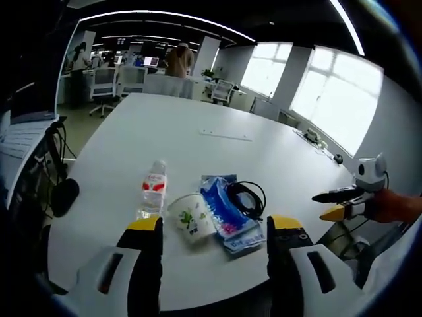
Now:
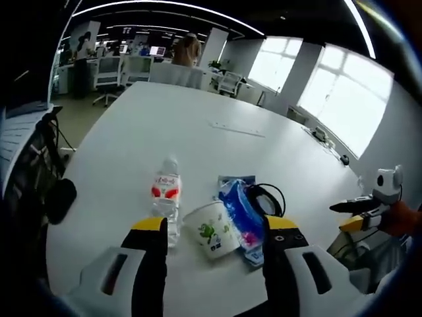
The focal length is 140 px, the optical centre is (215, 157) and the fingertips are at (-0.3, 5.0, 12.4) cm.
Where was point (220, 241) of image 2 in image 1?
[197, 226]
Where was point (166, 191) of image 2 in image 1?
[153, 184]
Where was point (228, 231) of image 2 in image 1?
[204, 218]
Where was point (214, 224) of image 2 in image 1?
[192, 211]
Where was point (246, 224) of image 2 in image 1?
[226, 215]
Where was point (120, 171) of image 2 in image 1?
[117, 172]
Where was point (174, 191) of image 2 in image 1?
[160, 185]
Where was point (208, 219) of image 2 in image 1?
[186, 207]
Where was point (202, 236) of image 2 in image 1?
[182, 222]
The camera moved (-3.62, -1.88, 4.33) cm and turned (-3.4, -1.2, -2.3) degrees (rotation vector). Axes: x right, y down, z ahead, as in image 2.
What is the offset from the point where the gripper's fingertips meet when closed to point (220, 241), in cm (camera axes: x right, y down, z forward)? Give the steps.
Same point in image 1: (197, 226)
Lens distortion: too large to triangulate
Depth by eye ≈ 16.9 cm
Right of the camera ≈ 0.7 cm
Down from the camera ≈ 11.6 cm
From the fingertips = (right, down, depth) − fingertips = (0.7, 11.6, 16.9) − (-0.3, 5.0, 12.4) = (1.0, 6.6, 4.5) cm
Between the fingers? no
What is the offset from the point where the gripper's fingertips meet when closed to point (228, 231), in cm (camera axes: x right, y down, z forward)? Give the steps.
Same point in image 1: (204, 218)
Lens distortion: too large to triangulate
Depth by eye ≈ 18.1 cm
Right of the camera ≈ 1.9 cm
Down from the camera ≈ 10.7 cm
From the fingertips = (right, down, depth) − fingertips = (1.9, 10.7, 18.1) − (-0.3, 5.0, 12.4) = (2.2, 5.7, 5.7) cm
Between the fingers? no
